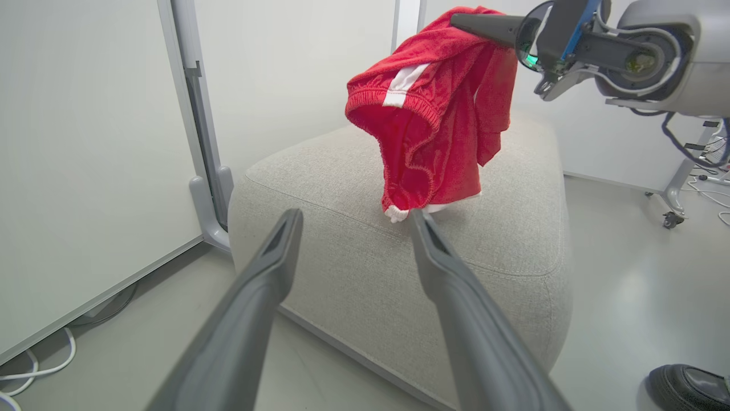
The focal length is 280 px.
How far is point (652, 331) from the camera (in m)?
0.616
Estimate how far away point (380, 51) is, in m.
1.347
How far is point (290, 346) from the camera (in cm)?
56.6
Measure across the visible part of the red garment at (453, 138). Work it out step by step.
True size ≈ 18.6 cm
Endpoints: (413, 36), (476, 195)
Apparent size = √((476 − 413)² + (195 − 36)²) = 171 px
